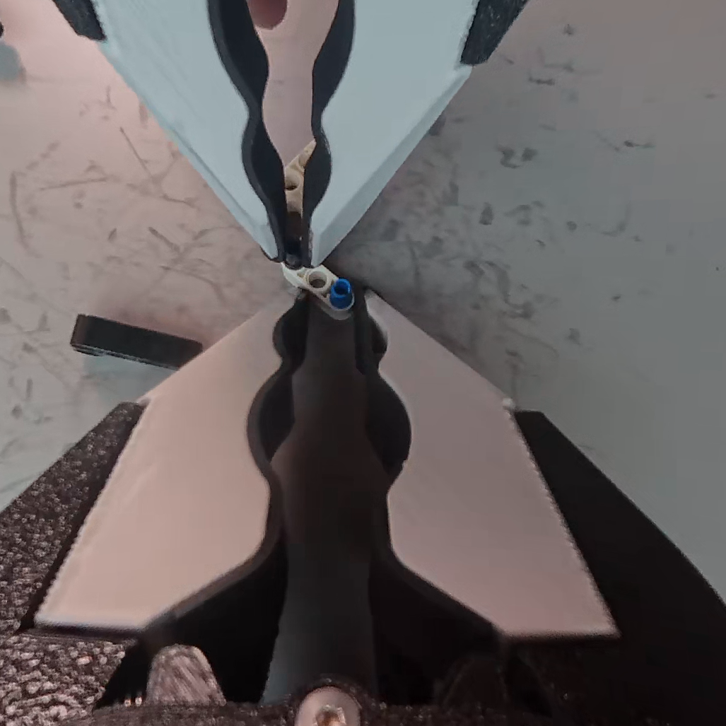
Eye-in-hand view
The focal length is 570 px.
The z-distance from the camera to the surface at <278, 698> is 13 cm.
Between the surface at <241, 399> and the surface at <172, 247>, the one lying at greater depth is the surface at <172, 247>.
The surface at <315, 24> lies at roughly 17 cm from the camera.
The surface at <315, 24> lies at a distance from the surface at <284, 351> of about 11 cm.
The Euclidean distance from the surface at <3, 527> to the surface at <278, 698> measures 9 cm.
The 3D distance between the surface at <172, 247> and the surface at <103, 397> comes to 5 cm.
